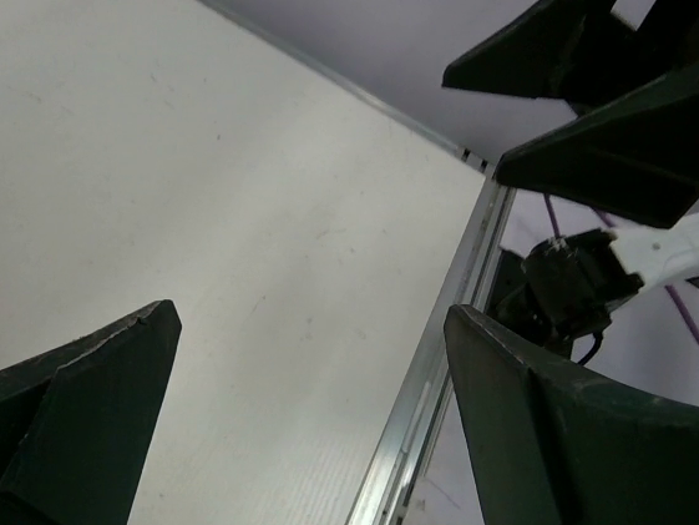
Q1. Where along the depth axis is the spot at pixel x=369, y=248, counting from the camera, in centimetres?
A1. roughly 53 centimetres

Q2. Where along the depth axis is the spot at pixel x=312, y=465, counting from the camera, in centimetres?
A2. roughly 40 centimetres

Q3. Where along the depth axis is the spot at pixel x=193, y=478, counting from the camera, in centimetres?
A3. roughly 36 centimetres

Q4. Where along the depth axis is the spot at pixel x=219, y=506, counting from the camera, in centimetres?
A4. roughly 36 centimetres

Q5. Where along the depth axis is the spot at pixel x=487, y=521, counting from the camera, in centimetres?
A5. roughly 11 centimetres

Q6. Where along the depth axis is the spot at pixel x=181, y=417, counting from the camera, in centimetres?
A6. roughly 38 centimetres

